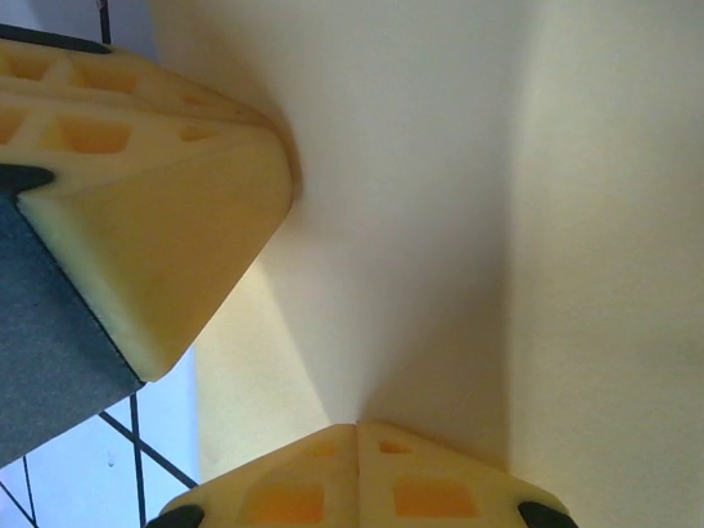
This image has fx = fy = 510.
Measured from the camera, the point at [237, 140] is eight centimetres away.
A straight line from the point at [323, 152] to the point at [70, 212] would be four centimetres long.
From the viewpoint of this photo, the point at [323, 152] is nine centimetres away.
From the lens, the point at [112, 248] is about six centimetres away.
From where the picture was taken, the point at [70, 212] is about six centimetres away.
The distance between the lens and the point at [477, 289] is seven centimetres.
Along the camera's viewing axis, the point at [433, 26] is seven centimetres out.
